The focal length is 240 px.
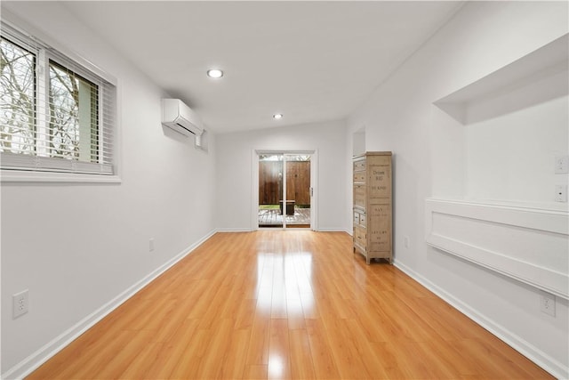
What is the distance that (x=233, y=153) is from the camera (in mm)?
5633

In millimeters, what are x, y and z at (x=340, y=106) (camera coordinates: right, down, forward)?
(1068, -1580, 4539)

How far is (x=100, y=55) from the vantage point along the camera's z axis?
6.48 ft

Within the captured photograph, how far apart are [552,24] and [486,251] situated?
4.71ft

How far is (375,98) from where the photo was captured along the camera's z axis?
384 centimetres

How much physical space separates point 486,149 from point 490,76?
2.06ft

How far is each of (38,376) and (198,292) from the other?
119cm

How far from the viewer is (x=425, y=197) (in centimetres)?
255

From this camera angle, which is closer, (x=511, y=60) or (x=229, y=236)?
(x=511, y=60)

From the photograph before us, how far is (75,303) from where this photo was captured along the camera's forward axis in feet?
5.57

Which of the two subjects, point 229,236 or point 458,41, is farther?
point 229,236

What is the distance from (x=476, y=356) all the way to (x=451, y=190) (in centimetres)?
141

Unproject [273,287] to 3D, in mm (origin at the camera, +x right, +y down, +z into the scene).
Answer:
(-116, 1020, 2504)

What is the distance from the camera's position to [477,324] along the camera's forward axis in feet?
6.05

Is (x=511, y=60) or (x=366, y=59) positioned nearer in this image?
(x=511, y=60)

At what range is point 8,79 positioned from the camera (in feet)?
4.48

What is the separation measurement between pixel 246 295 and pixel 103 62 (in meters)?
2.41

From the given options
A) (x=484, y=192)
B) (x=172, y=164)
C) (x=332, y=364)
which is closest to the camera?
(x=332, y=364)

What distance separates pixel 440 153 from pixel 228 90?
264cm

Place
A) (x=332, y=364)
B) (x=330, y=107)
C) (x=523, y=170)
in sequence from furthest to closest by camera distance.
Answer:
(x=330, y=107) > (x=523, y=170) > (x=332, y=364)

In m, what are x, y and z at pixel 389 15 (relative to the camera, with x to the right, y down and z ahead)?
(0.88, -1.45, 2.00)

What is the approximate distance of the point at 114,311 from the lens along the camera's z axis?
6.72 feet

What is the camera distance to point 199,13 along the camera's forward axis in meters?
1.80
